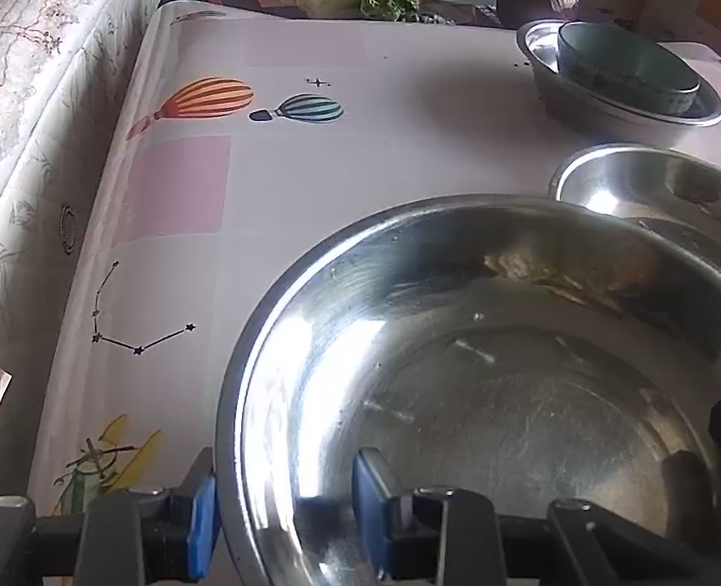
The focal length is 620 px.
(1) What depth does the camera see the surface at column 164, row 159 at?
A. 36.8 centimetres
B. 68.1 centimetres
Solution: A
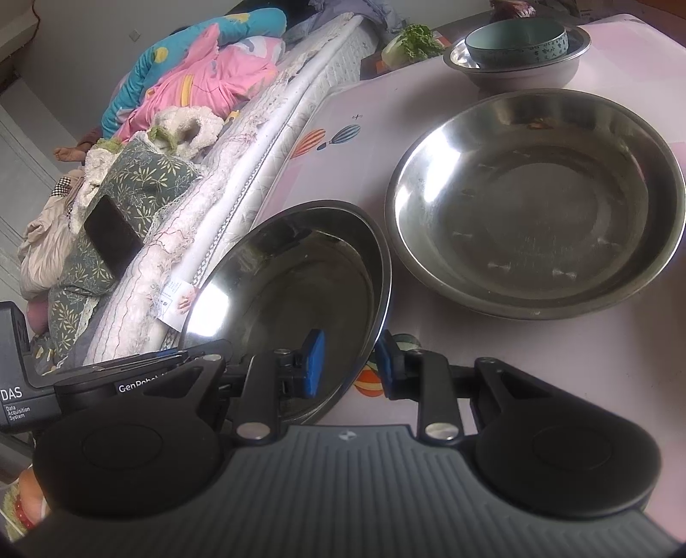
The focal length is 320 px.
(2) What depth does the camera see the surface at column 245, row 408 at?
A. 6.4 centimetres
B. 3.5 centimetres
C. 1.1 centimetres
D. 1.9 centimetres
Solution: A
